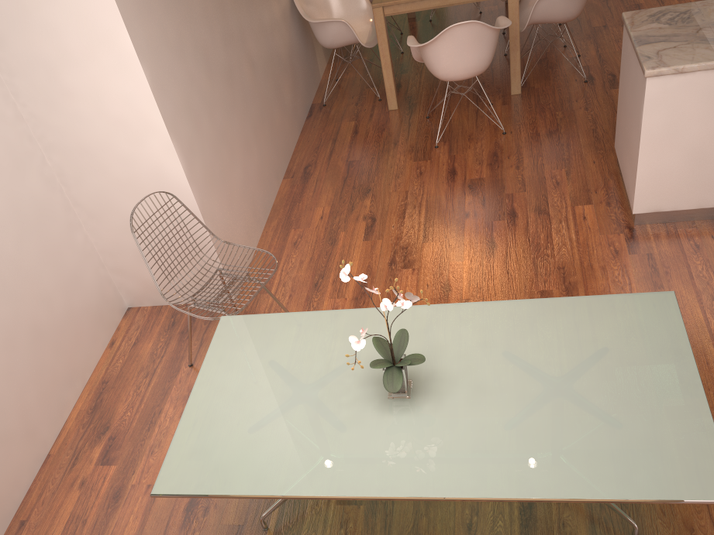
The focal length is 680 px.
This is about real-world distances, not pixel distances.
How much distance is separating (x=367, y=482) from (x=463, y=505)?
68 cm

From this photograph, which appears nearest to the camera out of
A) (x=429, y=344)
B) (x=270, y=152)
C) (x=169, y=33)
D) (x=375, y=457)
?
(x=375, y=457)

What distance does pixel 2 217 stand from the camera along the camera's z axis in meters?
3.22

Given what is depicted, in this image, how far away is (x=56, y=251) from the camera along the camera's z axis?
3.58 m

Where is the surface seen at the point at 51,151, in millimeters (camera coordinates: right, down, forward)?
(-1559, -589, 3557)

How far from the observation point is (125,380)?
3.66 metres

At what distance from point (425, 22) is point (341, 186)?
2.92 metres

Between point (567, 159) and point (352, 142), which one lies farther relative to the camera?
point (352, 142)

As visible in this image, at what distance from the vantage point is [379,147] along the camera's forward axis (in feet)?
17.0

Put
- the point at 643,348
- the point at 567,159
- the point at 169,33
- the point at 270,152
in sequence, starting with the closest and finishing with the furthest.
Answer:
the point at 643,348, the point at 169,33, the point at 567,159, the point at 270,152

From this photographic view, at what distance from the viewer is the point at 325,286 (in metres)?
3.99

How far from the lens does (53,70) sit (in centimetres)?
328

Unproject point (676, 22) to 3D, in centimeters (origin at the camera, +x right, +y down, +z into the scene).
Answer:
(164, -125, 371)

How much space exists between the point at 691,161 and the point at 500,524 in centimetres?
217

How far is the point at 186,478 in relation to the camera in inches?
92.1

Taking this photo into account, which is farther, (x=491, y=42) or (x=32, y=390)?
(x=491, y=42)

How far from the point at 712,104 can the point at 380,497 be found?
8.42 feet

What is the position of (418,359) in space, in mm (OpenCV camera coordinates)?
(212, 320, 2358)

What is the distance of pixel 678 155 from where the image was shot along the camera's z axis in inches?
142

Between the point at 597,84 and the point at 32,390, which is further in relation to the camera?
the point at 597,84

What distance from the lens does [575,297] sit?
8.89 ft

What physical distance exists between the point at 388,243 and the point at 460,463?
218cm

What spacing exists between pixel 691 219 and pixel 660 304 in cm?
148
